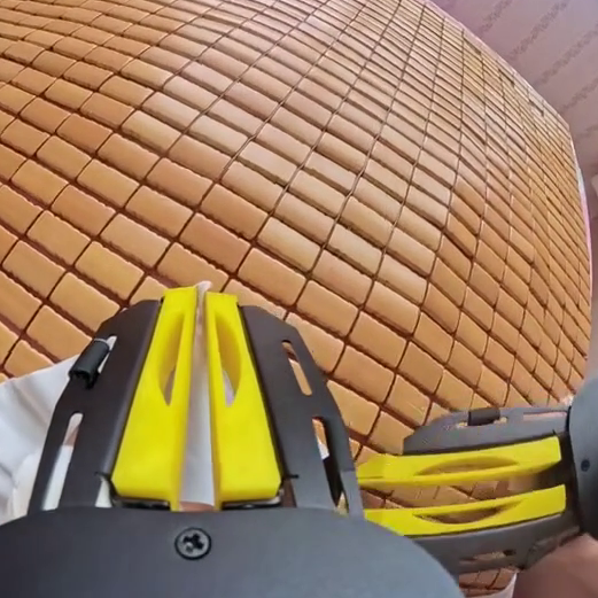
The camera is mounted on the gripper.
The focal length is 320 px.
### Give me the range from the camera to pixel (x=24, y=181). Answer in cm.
approximately 16 cm

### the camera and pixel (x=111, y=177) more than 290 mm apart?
nope

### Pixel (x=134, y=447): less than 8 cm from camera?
yep

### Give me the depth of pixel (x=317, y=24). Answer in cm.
approximately 31 cm

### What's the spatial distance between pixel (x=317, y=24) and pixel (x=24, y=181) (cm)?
approximately 37 cm

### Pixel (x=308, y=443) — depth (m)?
approximately 0.07 m

